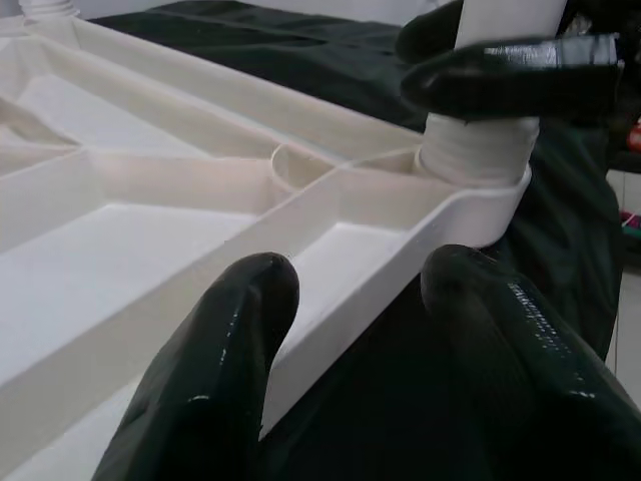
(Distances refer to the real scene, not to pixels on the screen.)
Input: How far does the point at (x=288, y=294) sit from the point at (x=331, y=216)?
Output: 92 mm
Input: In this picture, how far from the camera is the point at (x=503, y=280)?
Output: 74 mm
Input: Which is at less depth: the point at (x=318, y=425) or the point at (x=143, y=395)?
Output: the point at (x=143, y=395)
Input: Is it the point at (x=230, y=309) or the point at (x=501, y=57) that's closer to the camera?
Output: the point at (x=230, y=309)
